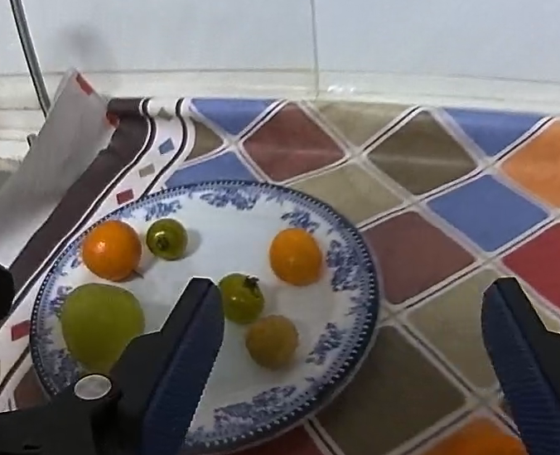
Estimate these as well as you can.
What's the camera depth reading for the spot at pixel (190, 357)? 10.3 centimeters
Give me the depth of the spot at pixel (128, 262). 32.3 centimeters
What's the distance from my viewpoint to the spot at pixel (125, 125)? 47.4 centimeters
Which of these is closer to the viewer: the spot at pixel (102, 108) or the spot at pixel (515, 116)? the spot at pixel (515, 116)
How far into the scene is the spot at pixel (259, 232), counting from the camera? 35.5 centimeters
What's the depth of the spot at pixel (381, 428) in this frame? 23.8 centimeters
